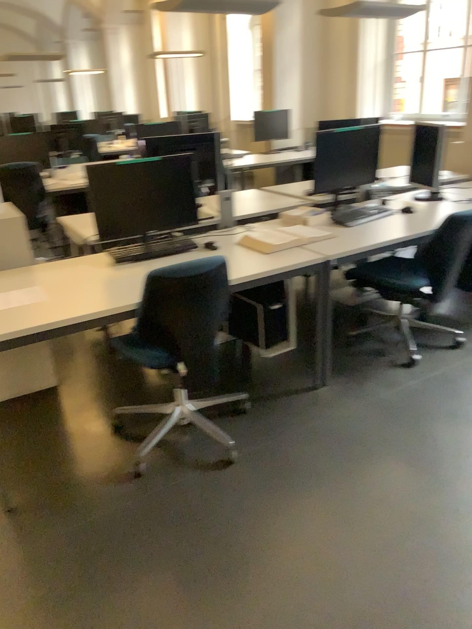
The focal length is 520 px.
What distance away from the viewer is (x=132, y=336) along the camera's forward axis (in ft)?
7.02

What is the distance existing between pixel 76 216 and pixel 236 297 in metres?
0.95

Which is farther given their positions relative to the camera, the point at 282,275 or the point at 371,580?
the point at 282,275

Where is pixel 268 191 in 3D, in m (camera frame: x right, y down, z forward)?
(0.25, -0.89, 4.01)

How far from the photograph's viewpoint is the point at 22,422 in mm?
2580

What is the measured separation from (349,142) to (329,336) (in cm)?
117

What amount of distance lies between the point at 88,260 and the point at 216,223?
0.88 meters

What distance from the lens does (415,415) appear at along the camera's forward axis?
8.21ft

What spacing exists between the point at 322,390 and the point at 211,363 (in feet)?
2.57

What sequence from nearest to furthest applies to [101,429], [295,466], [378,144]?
[295,466] < [101,429] < [378,144]

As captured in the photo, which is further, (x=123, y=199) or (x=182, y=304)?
(x=123, y=199)

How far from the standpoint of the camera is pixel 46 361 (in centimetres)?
290

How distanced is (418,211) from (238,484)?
201 cm

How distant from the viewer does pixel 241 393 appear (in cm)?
254

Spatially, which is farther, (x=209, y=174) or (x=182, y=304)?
(x=209, y=174)

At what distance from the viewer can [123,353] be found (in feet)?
7.27

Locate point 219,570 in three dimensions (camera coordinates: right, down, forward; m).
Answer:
(-0.05, 0.87, 1.74)

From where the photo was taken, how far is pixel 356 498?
2.01 meters

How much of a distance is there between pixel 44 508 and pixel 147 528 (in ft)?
1.43

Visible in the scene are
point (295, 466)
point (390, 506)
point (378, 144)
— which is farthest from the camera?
point (378, 144)

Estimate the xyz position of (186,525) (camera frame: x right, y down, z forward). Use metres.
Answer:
(-0.18, 0.80, 1.92)

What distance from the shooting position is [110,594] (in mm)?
1669

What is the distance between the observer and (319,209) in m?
3.56
